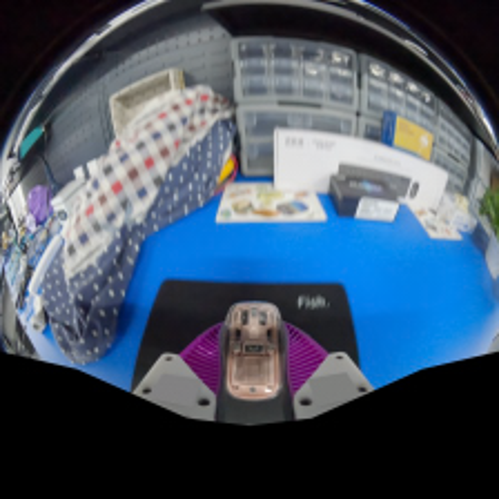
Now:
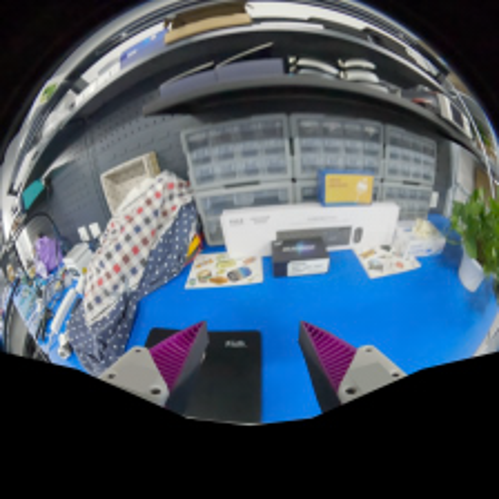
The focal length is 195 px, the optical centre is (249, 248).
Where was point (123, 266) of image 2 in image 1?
[128, 184]
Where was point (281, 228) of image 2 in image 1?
[345, 160]
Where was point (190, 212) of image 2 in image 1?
[227, 129]
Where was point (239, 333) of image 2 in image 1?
[313, 285]
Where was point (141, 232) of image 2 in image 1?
[161, 140]
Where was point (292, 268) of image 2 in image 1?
[362, 207]
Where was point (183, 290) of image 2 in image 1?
[214, 223]
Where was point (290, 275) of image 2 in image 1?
[358, 216]
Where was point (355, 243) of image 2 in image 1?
[410, 199]
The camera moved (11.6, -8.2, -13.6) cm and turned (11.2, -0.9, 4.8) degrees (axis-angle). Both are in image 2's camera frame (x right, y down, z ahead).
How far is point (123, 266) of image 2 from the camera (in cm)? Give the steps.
Match in image 1: (128, 184)
Lens distortion: too large to triangulate
Depth by eye ≈ 42.8 cm
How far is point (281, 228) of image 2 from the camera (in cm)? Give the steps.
Match in image 1: (345, 160)
Lens distortion: too large to triangulate
Depth by eye ≈ 52.0 cm
